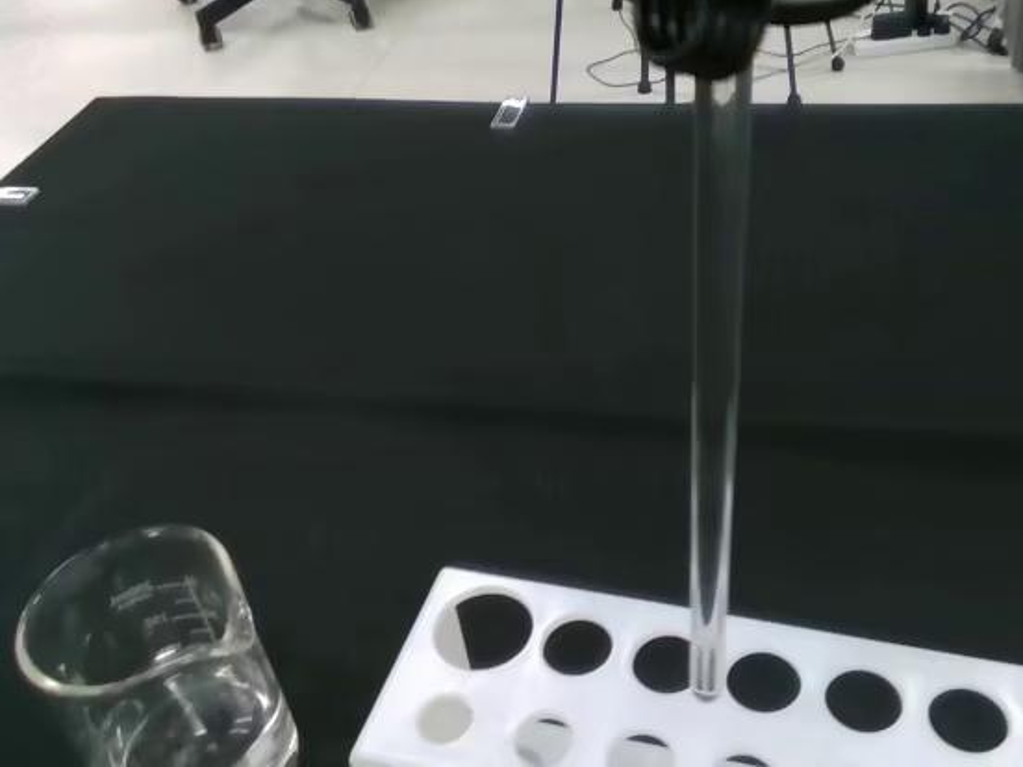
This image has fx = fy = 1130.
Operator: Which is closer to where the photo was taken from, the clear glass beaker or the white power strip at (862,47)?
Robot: The clear glass beaker.
